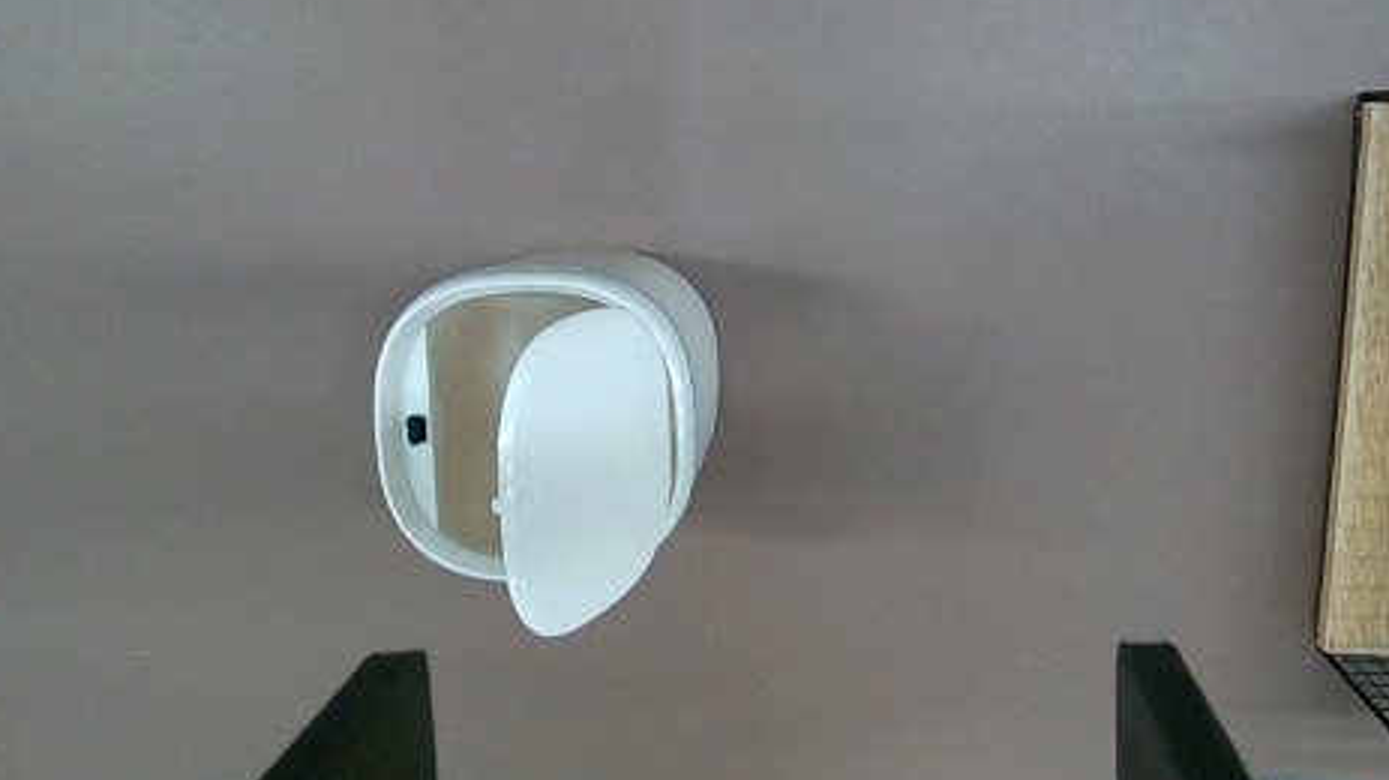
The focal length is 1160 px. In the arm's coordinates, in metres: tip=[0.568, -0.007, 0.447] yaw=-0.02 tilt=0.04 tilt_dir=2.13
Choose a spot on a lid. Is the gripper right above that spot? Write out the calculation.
Lid: pixel (583, 502)
Where the gripper would land: (866, 263)
Offset right in the image ≈ -0.103 m
Offset up in the image ≈ -0.067 m
Image right, in the arm's axes = (cos(yaw), sin(yaw)) = (cos(-0.02), sin(-0.02)) = (1.000, -0.020)
Image up, in the arm's axes = (-sin(yaw), cos(yaw)) = (0.020, 1.000)
Move = offset right × image right + offset up × image up = -0.103 × (1.000, -0.020) + (-0.067) × (0.020, 1.000) = (-0.104, -0.065) m
Target = tip + move = (0.568, -0.007) + (-0.104, -0.065) = (0.464, -0.072) m
Distance to move = √((-0.104)² + (-0.065)²) = 0.123 m
Lined up (within 0.02 m)? 0.123 ≥ 0.02, so no
